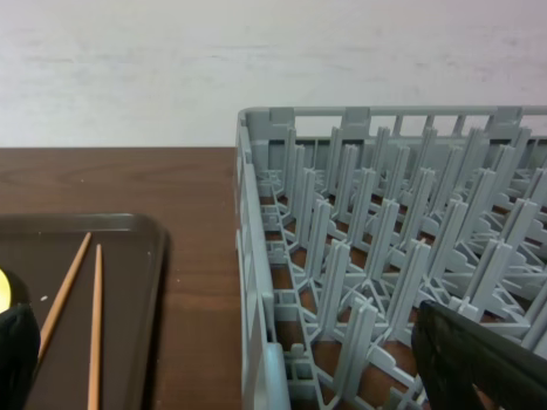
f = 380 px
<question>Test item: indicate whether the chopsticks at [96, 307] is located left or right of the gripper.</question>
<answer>left</answer>
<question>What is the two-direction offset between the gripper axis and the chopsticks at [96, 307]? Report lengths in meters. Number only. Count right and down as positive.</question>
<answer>-0.102, 0.143</answer>
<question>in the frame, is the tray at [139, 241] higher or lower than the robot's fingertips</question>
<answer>higher</answer>
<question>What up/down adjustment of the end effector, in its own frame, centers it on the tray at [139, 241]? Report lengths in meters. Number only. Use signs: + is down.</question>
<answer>0.136</answer>
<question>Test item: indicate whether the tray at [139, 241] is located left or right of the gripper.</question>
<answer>left</answer>
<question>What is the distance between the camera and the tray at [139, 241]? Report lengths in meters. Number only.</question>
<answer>0.397</answer>
